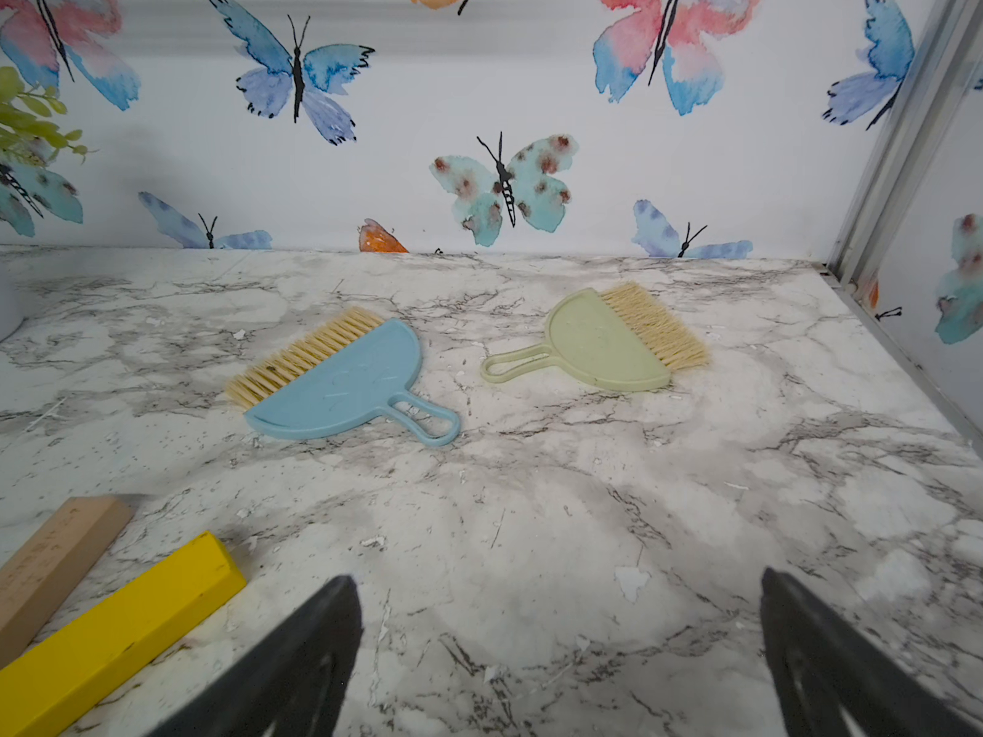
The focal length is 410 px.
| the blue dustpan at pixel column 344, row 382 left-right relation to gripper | Left |
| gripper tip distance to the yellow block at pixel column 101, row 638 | 199 mm |
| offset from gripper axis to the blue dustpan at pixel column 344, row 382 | Left by 143 mm, down by 49 mm |
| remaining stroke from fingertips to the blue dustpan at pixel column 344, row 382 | 186 mm |
